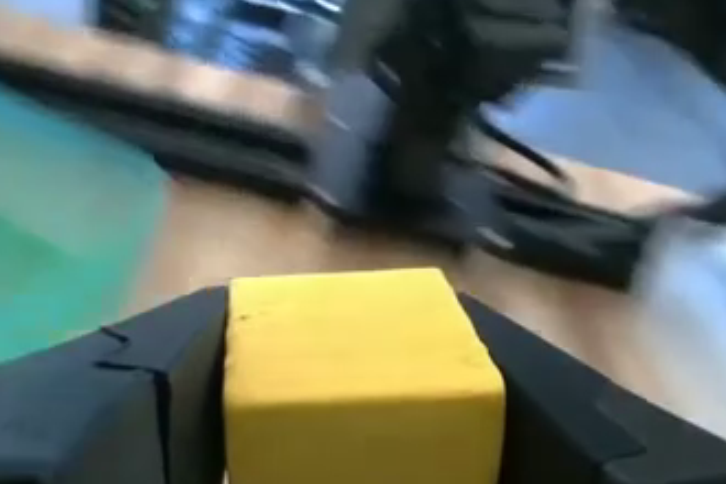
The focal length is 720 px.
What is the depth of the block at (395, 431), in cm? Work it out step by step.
Real size ≈ 3.0 cm
Edge pixels: (225, 431), (502, 431)
Apparent size = 502 − 225 = 277 px
Depth = focal length × real size / apparent size = 720 × 3.0 / 277 = 7.8 cm
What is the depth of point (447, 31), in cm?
38.5
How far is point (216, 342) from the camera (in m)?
0.09
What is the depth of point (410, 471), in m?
0.08
